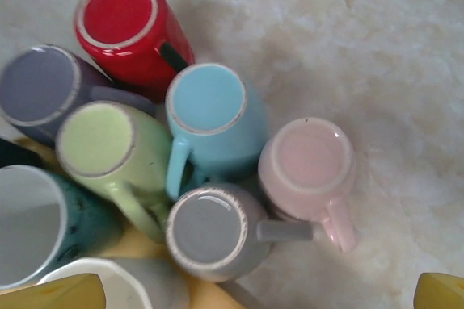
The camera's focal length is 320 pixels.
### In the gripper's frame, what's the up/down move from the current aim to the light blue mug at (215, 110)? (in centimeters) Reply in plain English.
In the eye-in-hand camera, the up/down gap between the gripper's aim and the light blue mug at (215, 110) is 1.4 cm up.

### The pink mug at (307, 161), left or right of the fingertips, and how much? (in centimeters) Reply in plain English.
Seen from the wrist camera, the pink mug at (307, 161) is offset from the fingertips by 3.2 cm to the right.

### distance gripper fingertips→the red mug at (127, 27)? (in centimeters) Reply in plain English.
The red mug at (127, 27) is located 25.2 cm from the end effector's fingertips.

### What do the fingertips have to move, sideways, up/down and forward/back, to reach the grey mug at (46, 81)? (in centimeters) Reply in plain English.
From the current fingertip position, the grey mug at (46, 81) is reached by moving 17.0 cm to the left, 2.6 cm up and 19.1 cm forward.

